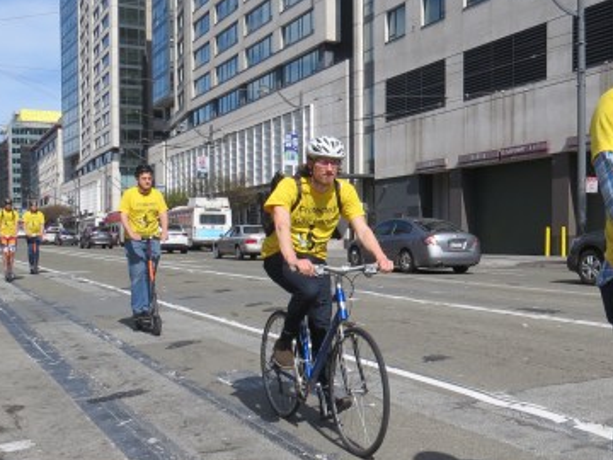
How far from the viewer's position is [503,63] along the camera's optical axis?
35.0 metres

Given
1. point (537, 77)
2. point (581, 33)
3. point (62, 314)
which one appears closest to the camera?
point (62, 314)

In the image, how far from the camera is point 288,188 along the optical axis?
5.34 m

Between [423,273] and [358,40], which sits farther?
[358,40]

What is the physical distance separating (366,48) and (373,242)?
140 ft

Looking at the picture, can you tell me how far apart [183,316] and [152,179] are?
215 cm

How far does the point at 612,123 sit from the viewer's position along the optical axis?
2.52 m

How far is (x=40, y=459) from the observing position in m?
4.96

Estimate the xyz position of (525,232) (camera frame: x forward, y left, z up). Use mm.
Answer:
(34474, -9218, -91)

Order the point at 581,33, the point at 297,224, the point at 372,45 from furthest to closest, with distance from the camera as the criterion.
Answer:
the point at 372,45 → the point at 581,33 → the point at 297,224

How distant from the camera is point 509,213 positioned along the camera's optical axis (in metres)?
35.6

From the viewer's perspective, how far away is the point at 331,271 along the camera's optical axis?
5.03 meters

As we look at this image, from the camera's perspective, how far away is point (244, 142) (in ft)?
222

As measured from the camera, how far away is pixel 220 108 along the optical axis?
74741 millimetres

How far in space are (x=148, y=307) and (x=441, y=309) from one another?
164 inches

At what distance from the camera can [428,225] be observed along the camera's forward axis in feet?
70.1

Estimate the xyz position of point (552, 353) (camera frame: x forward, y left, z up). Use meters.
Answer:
(7.68, -2.33, -1.17)

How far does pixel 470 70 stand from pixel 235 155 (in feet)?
114

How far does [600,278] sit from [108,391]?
4.97 meters

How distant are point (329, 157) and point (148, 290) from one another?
5570 millimetres

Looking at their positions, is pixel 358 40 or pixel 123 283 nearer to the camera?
pixel 123 283

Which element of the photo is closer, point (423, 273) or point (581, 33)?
point (423, 273)

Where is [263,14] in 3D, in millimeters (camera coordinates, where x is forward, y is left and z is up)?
(63112, 3063, 15780)
